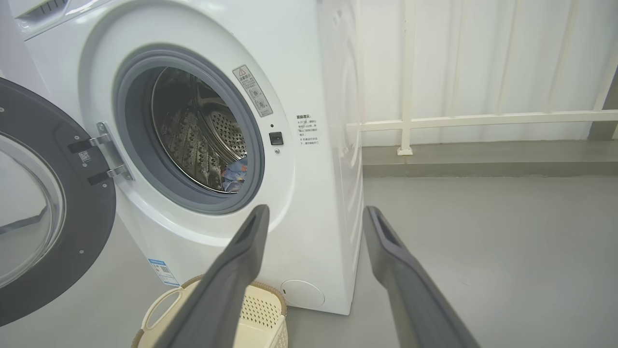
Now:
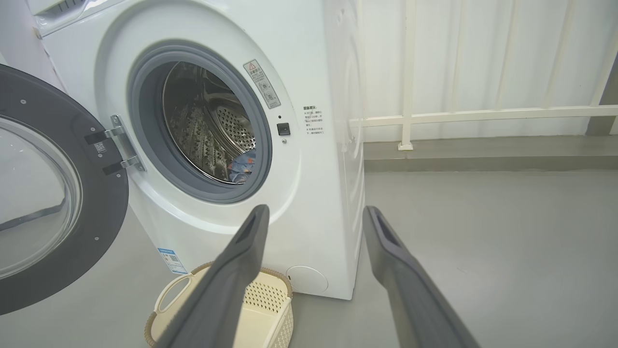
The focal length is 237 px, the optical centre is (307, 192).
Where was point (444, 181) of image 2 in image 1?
[445, 187]
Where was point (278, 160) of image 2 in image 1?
[271, 171]
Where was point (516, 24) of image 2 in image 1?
[518, 27]
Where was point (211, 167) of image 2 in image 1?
[204, 174]
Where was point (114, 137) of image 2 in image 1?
[100, 145]
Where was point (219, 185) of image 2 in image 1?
[211, 195]
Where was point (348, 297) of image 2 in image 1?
[346, 311]
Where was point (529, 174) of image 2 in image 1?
[531, 180]
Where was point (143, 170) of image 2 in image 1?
[131, 179]
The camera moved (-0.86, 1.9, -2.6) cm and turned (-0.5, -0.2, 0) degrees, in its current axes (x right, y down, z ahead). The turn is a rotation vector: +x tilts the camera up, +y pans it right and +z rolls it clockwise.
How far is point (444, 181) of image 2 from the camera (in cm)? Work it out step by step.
Match in image 1: (445, 187)
Lens distortion: small
Without the rotation = (445, 187) rotated by (0.5, 0.2, 0) degrees = (446, 185)
Shift in y = 185 − 181 = 4 px, too small to triangulate
Depth by eye ≈ 106.1 cm
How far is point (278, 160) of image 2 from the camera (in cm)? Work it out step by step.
Match in image 1: (271, 171)
Lens distortion: small
Without the rotation = (271, 171) rotated by (0.5, 0.2, 0) degrees = (272, 169)
Shift in y = 169 − 160 = 9 px, too small to triangulate
Depth by eye ≈ 46.4 cm
